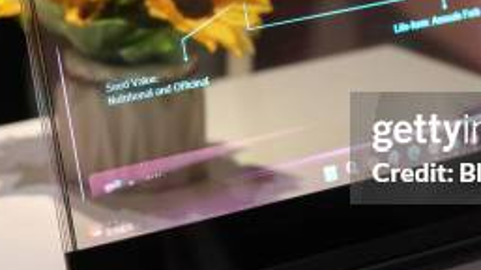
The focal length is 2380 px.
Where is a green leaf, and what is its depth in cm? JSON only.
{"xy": [113, 36], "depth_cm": 127.1}
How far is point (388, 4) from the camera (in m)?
1.249
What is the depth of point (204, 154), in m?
1.214
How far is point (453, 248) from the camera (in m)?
1.250
